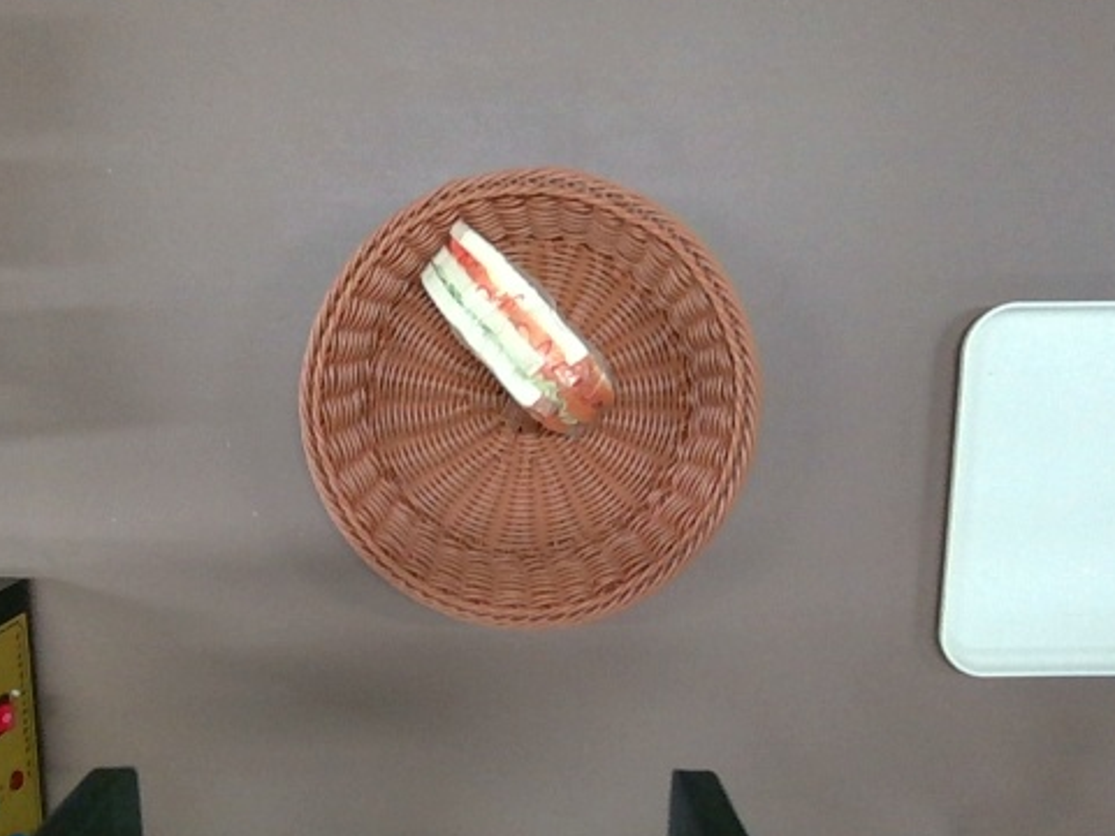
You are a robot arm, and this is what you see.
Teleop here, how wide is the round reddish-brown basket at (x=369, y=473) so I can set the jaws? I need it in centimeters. Close to 29.2 cm.
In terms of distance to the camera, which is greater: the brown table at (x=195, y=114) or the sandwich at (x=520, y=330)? The brown table is more distant.
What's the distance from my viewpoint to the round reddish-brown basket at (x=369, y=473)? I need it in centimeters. About 61.6 cm from the camera.
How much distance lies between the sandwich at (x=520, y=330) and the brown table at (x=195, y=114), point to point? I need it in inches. Looks like 11.1 in.
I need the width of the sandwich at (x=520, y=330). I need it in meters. About 0.052 m across.
